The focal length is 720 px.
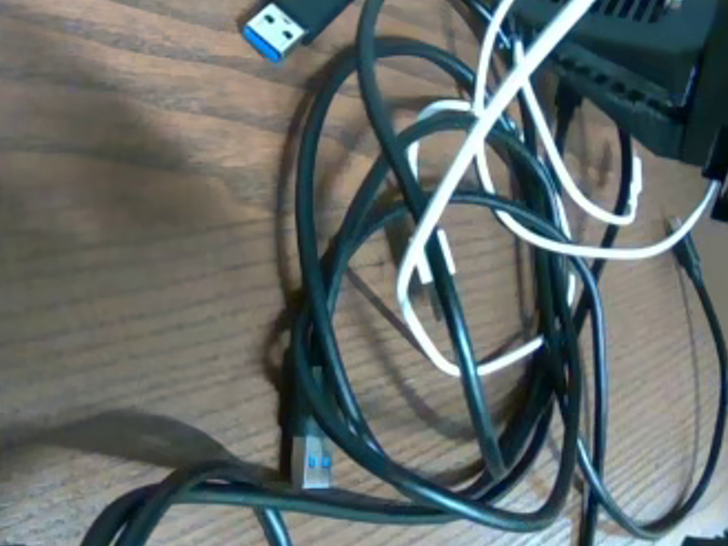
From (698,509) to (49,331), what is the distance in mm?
318

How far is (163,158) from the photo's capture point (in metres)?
0.166

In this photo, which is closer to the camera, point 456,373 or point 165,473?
point 165,473

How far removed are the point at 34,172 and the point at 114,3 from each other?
0.149 feet

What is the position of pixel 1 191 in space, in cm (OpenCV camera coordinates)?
(-7.0, -1.6, 13.9)

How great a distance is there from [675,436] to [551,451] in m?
0.112

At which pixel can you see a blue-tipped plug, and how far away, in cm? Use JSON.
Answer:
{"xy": [294, 18], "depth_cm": 19.3}

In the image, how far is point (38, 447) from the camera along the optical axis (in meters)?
0.136

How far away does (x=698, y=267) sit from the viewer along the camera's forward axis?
0.370 meters

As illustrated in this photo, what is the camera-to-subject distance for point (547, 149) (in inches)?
10.82

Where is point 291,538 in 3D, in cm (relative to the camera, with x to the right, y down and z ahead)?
(-1.8, 6.6, 17.4)

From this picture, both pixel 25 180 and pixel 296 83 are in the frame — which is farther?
pixel 296 83

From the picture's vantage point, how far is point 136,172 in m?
0.161

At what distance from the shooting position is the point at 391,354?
0.687 feet

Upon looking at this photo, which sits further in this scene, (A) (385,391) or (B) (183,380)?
(A) (385,391)

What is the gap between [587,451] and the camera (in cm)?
27.4

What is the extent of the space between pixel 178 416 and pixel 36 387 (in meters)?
0.032

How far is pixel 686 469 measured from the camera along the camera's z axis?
1.119ft
